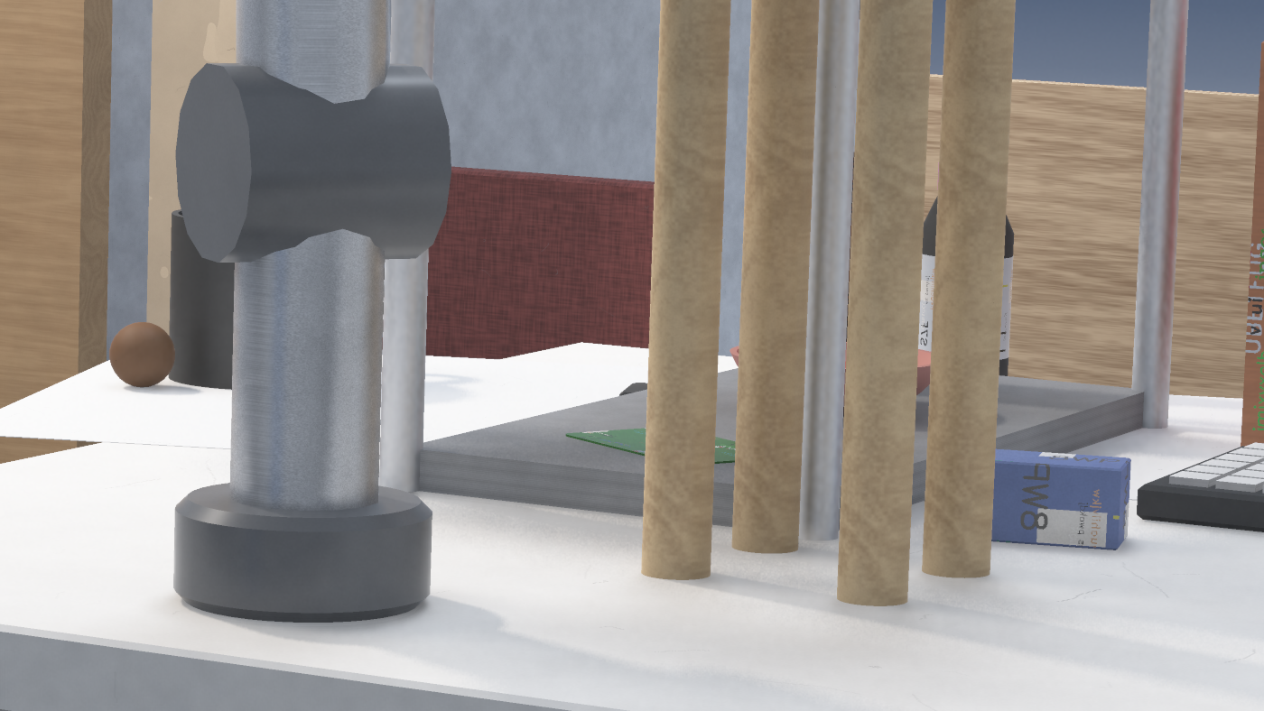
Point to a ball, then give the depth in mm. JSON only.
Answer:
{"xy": [142, 355], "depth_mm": 1914}

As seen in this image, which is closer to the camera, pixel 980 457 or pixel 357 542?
pixel 357 542

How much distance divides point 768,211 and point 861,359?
109 millimetres

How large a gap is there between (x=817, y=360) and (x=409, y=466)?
18.4cm

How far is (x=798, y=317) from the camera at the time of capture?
1.543 metres

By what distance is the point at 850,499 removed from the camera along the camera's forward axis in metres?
1.453

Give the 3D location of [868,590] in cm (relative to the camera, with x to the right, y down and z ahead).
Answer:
(8.1, 8.1, 145.2)

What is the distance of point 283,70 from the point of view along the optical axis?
4.539ft

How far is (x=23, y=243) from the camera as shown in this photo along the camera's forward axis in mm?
3638

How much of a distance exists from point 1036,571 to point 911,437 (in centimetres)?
10.7

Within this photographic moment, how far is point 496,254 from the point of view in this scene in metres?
5.165

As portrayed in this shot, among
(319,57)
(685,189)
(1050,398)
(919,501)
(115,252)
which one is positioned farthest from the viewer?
(115,252)

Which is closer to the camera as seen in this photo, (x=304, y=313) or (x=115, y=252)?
(x=304, y=313)

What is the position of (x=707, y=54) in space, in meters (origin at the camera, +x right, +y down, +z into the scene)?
(0.026, -0.105, 1.468)

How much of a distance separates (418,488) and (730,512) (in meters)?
0.136

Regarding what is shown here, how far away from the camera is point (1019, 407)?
72.46 inches

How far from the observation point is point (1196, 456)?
5.993 ft

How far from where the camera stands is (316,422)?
139.6 centimetres
